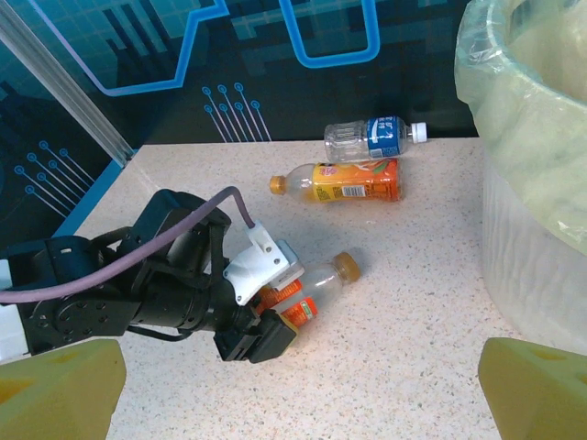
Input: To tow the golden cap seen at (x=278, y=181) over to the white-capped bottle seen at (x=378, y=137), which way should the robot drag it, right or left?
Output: right
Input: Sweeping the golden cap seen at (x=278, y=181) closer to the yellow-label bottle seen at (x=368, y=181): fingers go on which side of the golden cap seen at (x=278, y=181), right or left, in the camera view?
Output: left
